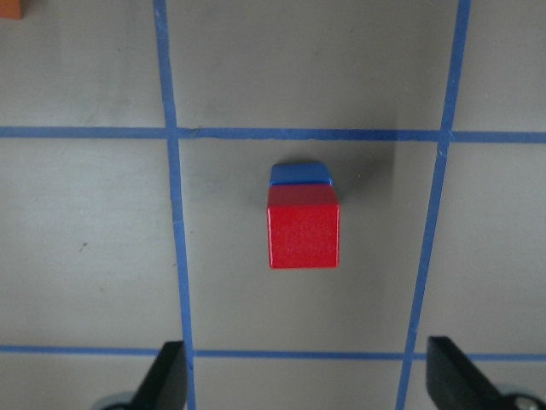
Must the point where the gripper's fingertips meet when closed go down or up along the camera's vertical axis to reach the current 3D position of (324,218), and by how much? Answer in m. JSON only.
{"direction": "up", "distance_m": 0.049}

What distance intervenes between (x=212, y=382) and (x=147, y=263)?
16.1 cm

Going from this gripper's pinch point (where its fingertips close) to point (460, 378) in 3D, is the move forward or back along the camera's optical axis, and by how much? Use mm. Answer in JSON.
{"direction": "back", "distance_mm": 41}

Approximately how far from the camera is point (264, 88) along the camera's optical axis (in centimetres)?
33.2

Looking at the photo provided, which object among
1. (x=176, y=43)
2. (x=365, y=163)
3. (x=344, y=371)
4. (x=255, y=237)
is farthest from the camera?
(x=344, y=371)

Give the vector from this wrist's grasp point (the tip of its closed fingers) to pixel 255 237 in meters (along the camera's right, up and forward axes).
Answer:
(-0.033, 0.026, 0.220)

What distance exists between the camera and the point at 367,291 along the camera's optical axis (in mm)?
400

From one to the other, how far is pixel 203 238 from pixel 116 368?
0.630 ft

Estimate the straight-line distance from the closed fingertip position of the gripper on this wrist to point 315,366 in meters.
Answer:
0.300

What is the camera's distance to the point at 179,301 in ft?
1.329

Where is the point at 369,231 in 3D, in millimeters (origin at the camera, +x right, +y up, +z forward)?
(88, -28, 377)

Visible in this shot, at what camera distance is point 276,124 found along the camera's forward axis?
0.342 metres

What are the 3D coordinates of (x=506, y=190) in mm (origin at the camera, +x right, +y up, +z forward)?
(209, 10, 361)

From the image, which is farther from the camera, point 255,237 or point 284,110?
point 255,237

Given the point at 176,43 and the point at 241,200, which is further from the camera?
the point at 241,200

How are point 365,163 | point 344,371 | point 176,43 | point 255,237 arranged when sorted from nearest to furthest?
1. point 176,43
2. point 365,163
3. point 255,237
4. point 344,371

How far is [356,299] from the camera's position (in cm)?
40.3

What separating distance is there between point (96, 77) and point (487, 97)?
32.9 cm

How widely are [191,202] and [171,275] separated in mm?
82

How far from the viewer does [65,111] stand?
1.112ft

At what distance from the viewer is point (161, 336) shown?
42.1 cm

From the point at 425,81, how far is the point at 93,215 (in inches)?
12.65

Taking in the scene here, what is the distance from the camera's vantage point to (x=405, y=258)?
386 mm

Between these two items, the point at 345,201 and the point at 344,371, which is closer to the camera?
the point at 345,201

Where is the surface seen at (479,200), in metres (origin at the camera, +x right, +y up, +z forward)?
(0.186, 0.002, 0.365)

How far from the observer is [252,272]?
39.3 centimetres

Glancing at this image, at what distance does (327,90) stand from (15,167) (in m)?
0.288
